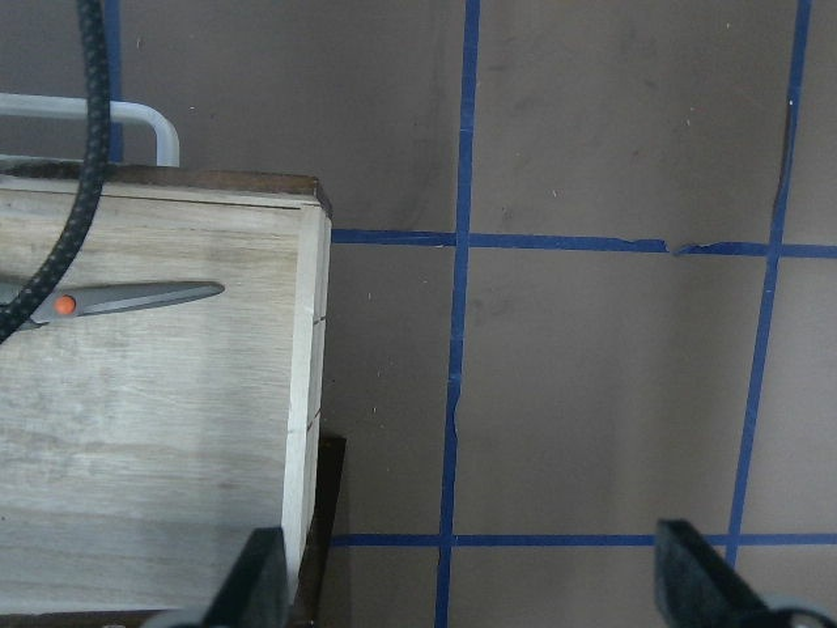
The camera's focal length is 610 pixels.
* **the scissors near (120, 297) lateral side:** left
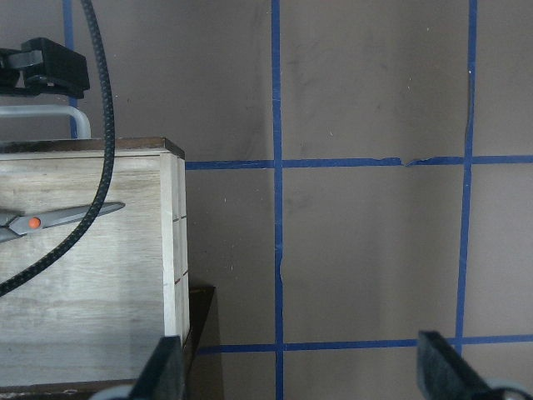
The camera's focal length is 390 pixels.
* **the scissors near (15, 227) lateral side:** left
